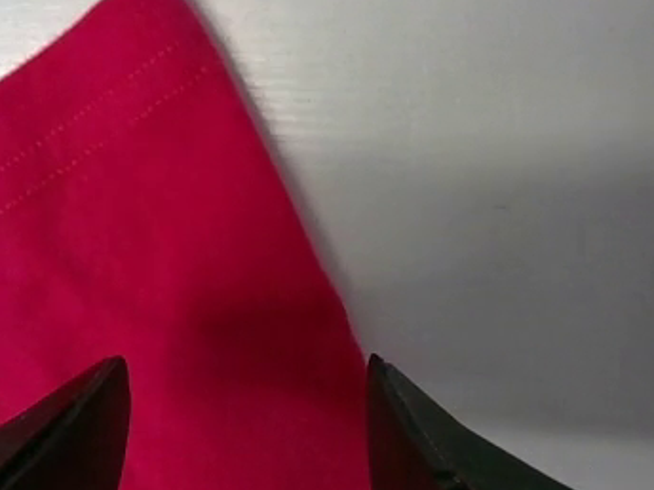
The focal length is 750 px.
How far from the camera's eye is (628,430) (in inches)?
6.31

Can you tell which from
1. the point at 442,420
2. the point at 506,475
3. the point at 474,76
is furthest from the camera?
the point at 474,76

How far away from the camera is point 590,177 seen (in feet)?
0.494

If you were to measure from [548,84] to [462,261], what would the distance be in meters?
0.038

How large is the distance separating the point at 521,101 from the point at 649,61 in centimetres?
2.4

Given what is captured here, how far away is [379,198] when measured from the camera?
6.12 inches

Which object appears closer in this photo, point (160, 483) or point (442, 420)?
point (442, 420)

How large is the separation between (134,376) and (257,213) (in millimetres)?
48

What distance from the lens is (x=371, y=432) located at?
13.7 centimetres

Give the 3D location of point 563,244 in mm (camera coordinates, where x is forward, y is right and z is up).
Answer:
(154, 47, 0)

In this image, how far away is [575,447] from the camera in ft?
0.533

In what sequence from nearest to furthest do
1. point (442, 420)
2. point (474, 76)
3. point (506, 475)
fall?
1. point (506, 475)
2. point (442, 420)
3. point (474, 76)

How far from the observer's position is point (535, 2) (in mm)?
145

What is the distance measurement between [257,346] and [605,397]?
74mm

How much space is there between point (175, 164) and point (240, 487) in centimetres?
7.4

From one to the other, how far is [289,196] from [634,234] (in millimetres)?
69

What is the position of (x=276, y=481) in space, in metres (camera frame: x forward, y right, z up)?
(0.167, -0.012, -0.054)

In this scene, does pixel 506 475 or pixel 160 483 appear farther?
pixel 160 483

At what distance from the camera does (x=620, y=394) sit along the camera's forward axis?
0.521ft

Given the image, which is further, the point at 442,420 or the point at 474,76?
the point at 474,76

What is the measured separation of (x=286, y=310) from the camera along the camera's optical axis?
6.33 inches

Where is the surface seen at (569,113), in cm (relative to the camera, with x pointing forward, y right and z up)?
(14.8, 4.6, 2.5)

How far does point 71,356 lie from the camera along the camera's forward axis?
168mm
